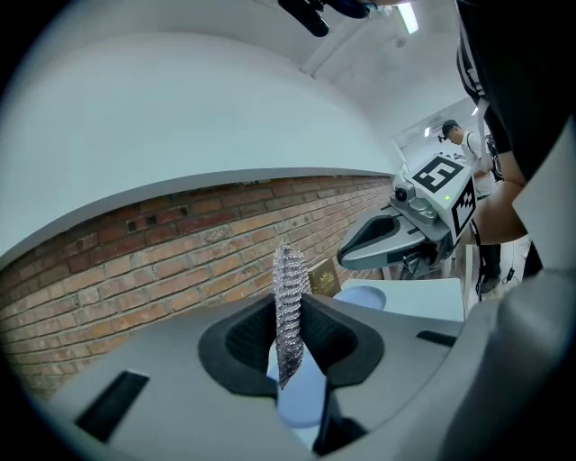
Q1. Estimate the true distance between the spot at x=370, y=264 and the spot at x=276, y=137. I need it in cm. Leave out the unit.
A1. 56.9

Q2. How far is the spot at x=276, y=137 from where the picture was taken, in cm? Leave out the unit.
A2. 50.2

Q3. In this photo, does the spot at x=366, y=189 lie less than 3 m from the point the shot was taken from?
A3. yes

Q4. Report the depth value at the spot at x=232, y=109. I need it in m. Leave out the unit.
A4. 0.408

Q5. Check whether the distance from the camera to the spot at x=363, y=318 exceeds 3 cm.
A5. yes

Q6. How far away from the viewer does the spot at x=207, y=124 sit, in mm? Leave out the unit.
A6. 351

